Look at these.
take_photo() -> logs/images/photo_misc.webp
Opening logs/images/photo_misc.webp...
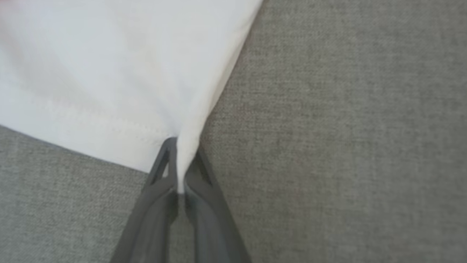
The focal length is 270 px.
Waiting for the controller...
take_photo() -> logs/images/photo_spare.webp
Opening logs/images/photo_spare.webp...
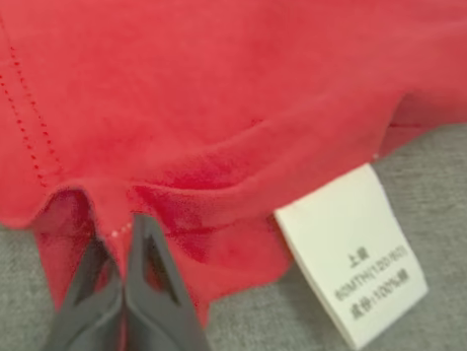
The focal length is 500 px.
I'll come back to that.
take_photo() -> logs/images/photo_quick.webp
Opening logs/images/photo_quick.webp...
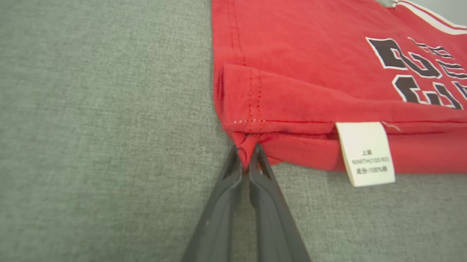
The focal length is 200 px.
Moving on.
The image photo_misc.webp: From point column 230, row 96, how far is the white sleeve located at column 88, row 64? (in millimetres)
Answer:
59 millimetres
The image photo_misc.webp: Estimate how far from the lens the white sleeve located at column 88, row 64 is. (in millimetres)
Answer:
98 millimetres
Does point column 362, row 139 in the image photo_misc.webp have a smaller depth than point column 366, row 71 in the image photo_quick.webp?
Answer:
Yes
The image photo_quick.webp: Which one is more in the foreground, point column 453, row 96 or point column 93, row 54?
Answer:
Point column 93, row 54
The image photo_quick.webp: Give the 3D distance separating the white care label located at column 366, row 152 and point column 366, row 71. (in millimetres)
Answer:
82 millimetres
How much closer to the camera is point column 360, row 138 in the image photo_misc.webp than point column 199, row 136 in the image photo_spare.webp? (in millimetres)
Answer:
22 millimetres
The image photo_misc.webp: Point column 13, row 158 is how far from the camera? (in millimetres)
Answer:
92 millimetres
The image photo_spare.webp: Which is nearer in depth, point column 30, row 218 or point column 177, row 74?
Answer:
Point column 30, row 218
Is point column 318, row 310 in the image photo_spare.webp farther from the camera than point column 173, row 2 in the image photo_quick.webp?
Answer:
No
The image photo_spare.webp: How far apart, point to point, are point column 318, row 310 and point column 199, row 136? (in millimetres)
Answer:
46 millimetres
